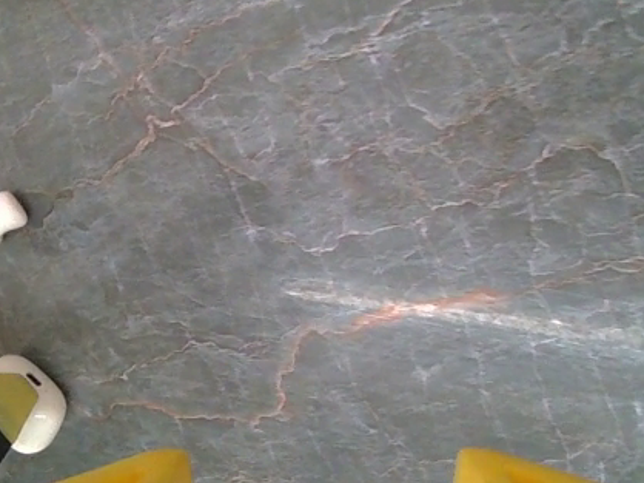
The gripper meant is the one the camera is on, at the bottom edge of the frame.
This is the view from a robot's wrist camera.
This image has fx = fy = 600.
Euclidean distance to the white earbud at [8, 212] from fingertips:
21.5 cm
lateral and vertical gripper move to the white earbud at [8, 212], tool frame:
left: 13.3 cm; down: 2.4 cm
